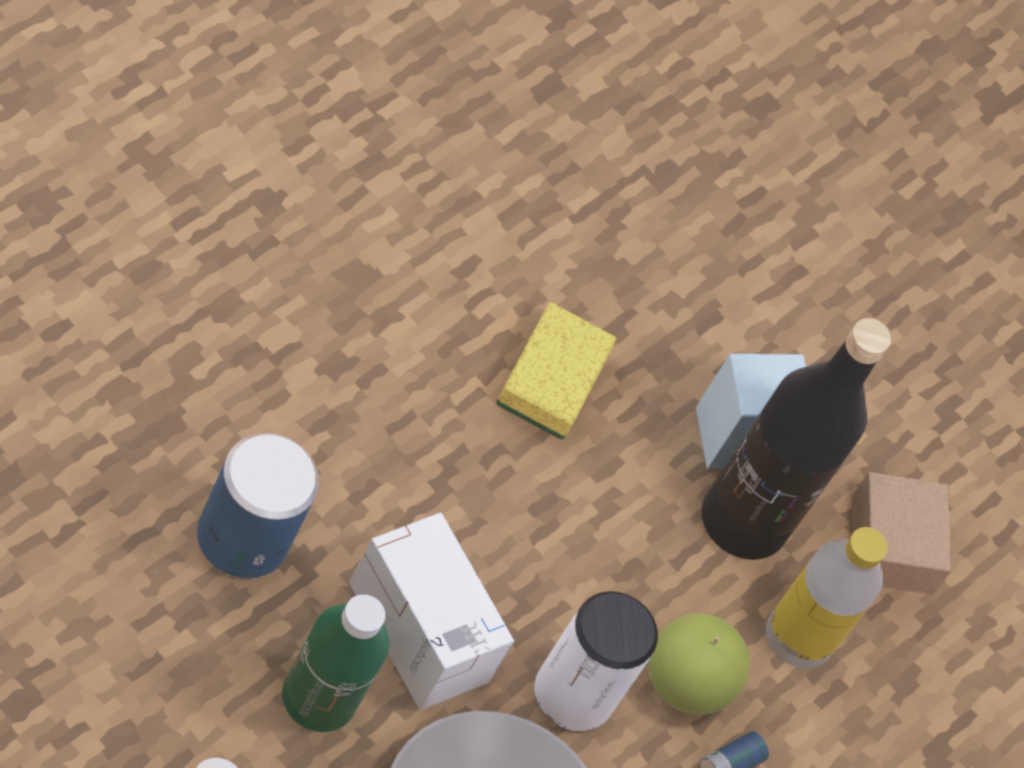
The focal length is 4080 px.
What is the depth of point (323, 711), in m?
3.100
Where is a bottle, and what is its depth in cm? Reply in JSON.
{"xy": [793, 449], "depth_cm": 316.8}
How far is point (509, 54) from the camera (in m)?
3.499
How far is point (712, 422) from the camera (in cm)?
333.4
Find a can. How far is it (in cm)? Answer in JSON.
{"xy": [596, 661], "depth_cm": 309.2}
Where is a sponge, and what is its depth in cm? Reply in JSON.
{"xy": [556, 371], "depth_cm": 331.7}
